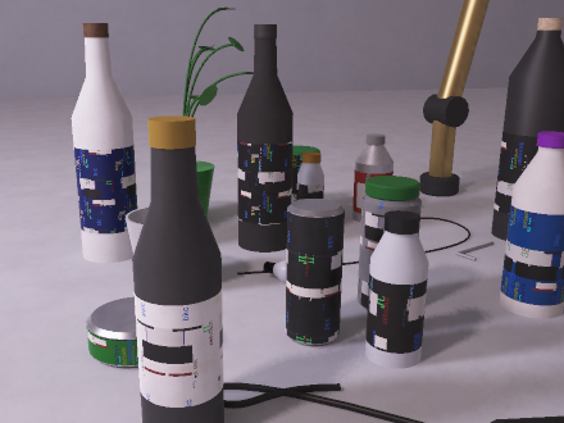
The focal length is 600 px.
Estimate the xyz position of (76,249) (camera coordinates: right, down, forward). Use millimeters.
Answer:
(-288, 53, 824)

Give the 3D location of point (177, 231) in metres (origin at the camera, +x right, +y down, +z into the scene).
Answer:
(-0.066, 0.013, 0.376)

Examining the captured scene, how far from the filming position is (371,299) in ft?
1.749

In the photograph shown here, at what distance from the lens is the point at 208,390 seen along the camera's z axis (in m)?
0.407

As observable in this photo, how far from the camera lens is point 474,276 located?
74.9cm

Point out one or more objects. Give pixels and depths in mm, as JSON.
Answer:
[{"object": "can", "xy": [314, 271], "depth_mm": 543}, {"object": "bottle", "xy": [178, 301], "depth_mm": 380}]

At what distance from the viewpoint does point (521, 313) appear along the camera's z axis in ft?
2.106

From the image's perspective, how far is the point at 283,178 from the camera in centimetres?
80.5

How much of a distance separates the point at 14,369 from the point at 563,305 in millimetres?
552

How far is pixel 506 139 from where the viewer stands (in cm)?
86.5

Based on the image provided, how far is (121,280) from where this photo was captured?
71.9cm

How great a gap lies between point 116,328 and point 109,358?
0.086 feet

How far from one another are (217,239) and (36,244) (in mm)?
259

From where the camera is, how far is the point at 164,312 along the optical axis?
1.251ft
